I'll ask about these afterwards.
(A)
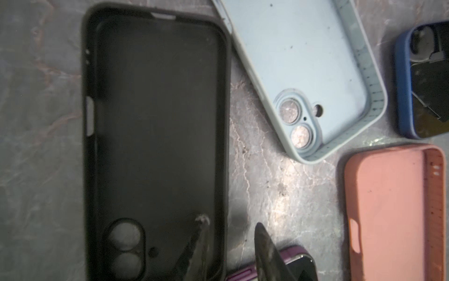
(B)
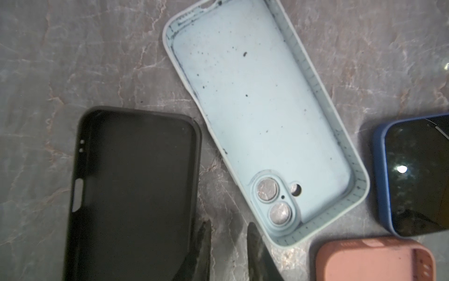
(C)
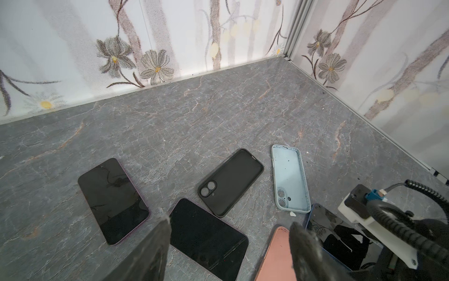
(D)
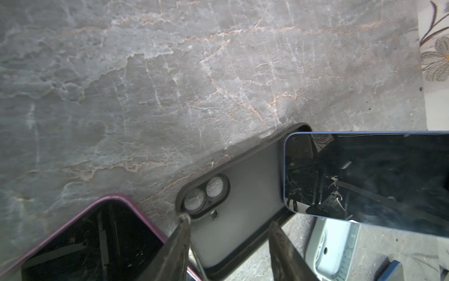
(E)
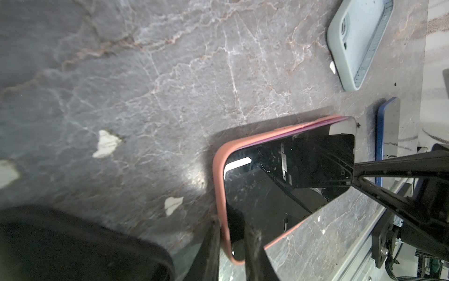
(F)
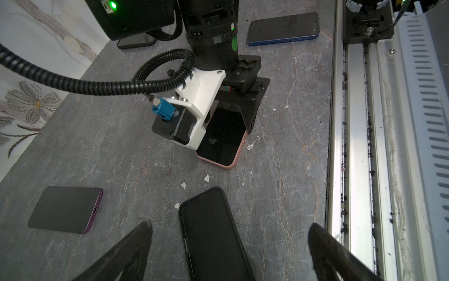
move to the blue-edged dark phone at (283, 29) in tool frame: Right: 12.0 centimeters / up: 13.3 centimeters / forward: 33.8 centimeters
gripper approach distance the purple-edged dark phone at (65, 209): 14.6 centimeters
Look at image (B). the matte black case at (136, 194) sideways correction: Left: 6.1 centimeters
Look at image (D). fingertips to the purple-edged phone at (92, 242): 7.3 centimeters
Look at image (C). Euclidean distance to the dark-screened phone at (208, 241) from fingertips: 21.2 centimeters
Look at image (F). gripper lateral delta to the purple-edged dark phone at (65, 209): Left: 29.9 centimeters
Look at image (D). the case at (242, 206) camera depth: 13.6 centimeters
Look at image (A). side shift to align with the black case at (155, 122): Left: 4.2 centimeters
